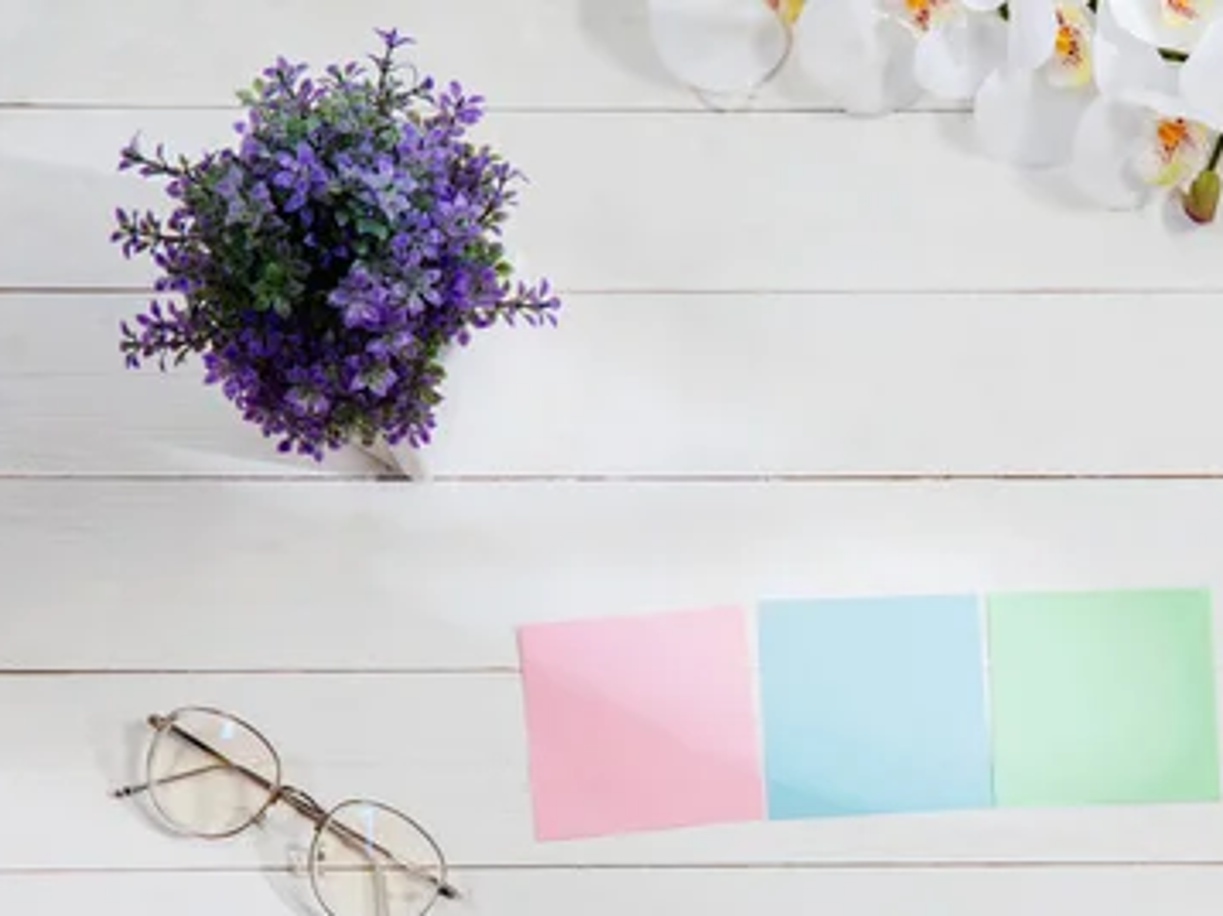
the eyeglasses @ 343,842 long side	0.4 ft
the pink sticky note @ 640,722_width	0.3 ft
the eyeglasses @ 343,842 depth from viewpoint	3.9 ft
